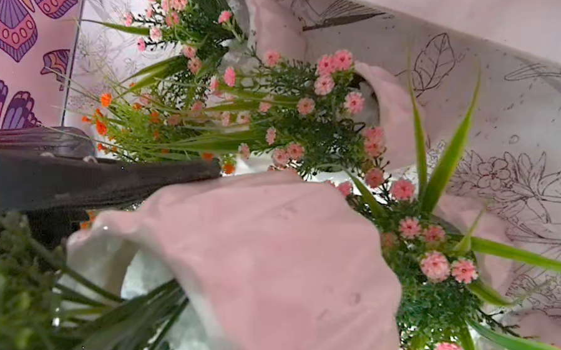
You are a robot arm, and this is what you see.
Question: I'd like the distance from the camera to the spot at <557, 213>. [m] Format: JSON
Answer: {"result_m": 0.314}

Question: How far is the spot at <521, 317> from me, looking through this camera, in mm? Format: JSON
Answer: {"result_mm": 323}

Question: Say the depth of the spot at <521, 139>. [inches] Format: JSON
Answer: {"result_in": 12.9}

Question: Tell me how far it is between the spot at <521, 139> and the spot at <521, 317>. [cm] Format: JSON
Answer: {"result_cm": 12.0}

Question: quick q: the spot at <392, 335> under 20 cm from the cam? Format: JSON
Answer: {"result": true}

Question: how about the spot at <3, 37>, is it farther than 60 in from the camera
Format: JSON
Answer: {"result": false}

